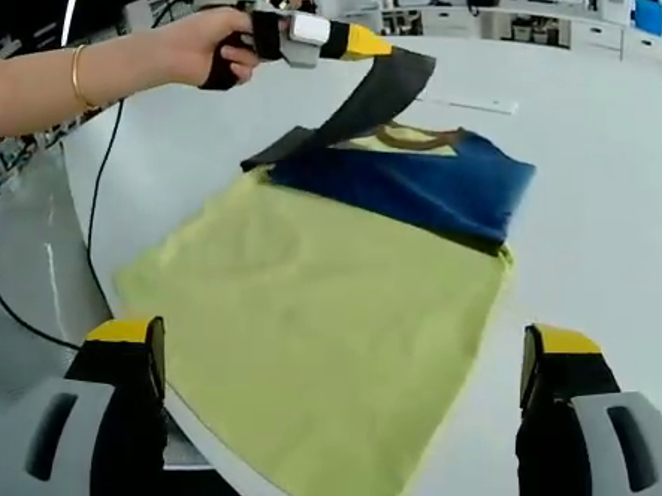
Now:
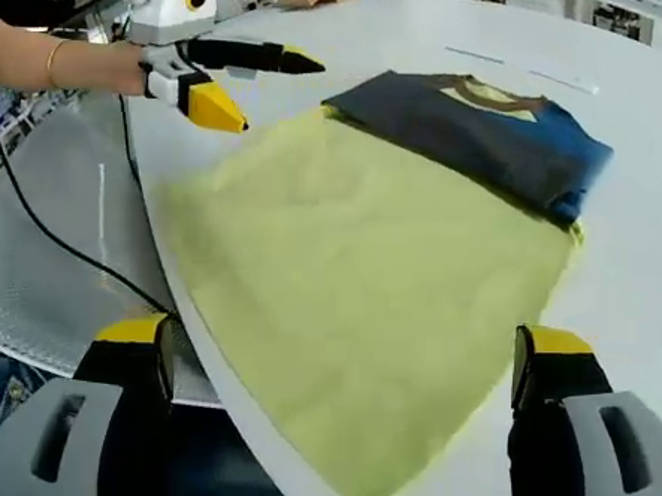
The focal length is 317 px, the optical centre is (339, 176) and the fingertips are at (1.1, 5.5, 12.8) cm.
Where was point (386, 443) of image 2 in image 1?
[363, 473]
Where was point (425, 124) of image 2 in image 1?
[350, 176]
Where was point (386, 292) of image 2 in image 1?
[336, 341]
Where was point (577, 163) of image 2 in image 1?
[500, 187]
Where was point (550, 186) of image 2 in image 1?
[476, 215]
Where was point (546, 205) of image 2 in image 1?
[473, 234]
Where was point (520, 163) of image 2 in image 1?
[445, 198]
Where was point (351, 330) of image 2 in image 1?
[311, 381]
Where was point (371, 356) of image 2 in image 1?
[333, 401]
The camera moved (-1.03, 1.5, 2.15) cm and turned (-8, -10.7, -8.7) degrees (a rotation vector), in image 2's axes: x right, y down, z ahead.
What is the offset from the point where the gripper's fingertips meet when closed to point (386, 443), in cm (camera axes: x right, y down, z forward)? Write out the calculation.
Match in image 1: (363, 473)
Lens distortion: too large to triangulate
Depth by eye ≈ 12.2 cm
Right of the camera ≈ 2.5 cm
Down from the camera ≈ 14.2 cm
Offset = (right, down, depth) - fingertips = (2.5, 14.2, 12.2) - (1.1, 5.5, 12.8) = (1.4, 8.7, -0.6) cm
If I closed now, would that point be between the fingertips? no
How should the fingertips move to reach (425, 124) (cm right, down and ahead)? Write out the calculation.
Match in image 1: (350, 176)
Lens distortion: too large to triangulate
Depth by eye ≈ 34.5 cm
Right of the camera ≈ 9.7 cm
Down from the camera ≈ -5.9 cm
Offset = (right, down, depth) - fingertips = (9.7, -5.9, 34.5) - (1.1, 5.5, 12.8) = (8.6, -11.4, 21.7) cm
If I closed now, would that point be between the fingertips? no
